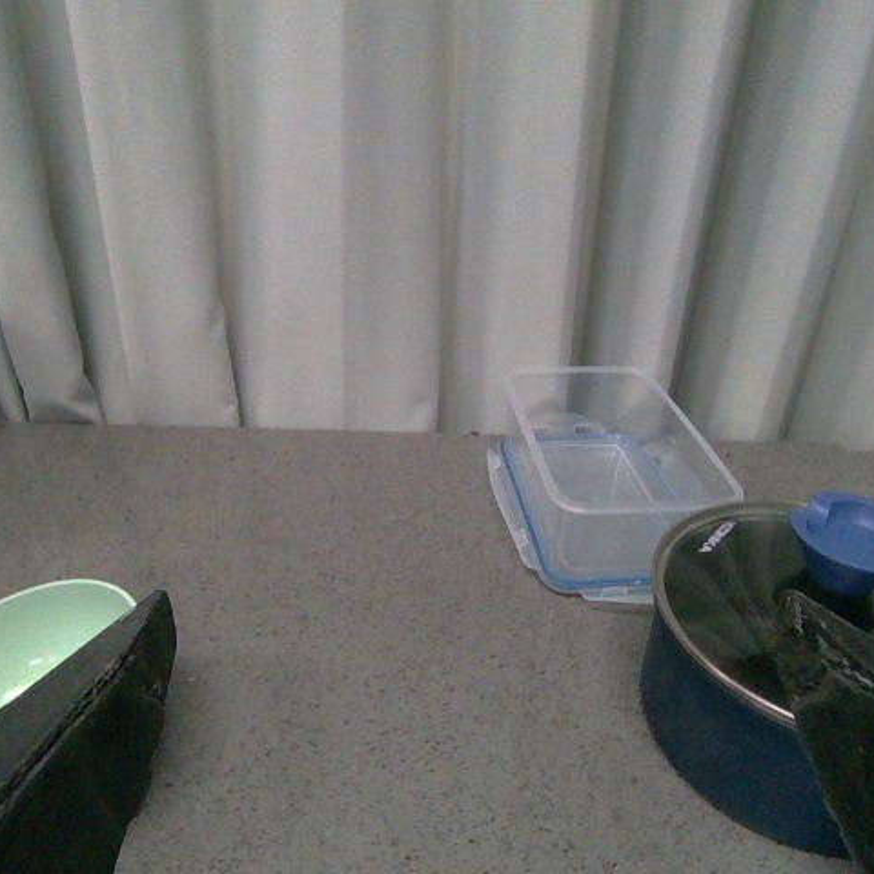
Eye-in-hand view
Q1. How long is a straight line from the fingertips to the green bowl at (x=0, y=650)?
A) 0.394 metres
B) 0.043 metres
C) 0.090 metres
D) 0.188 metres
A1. A)

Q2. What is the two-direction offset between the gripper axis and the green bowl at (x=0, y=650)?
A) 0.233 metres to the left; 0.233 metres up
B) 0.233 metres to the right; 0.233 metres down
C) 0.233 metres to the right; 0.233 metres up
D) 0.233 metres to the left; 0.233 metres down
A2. D)

